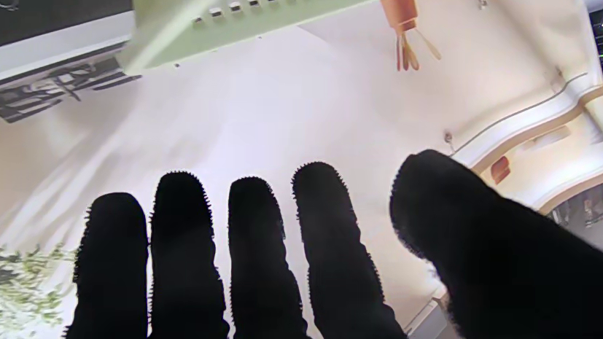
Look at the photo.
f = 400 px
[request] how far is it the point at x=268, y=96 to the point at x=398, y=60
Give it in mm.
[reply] 292 mm
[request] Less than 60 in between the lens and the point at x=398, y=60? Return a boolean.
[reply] True
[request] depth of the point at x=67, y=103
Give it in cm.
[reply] 43.8 cm
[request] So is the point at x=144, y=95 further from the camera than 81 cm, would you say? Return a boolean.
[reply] False
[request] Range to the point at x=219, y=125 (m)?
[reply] 0.547 m
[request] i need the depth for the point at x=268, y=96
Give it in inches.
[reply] 23.5 in
